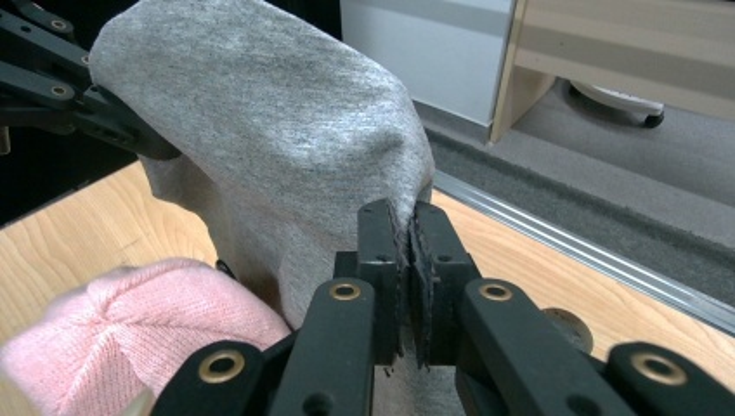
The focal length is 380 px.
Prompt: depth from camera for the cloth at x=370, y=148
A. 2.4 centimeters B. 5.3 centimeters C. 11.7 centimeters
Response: C.

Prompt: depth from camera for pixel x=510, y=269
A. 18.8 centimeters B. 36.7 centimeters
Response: B.

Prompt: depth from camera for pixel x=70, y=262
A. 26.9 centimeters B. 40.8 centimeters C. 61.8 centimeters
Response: B.

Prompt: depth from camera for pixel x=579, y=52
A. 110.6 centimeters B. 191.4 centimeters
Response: A.

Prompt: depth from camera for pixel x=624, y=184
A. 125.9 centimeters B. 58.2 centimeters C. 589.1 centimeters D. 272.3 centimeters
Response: A.

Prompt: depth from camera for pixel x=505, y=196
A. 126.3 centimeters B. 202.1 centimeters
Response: A.

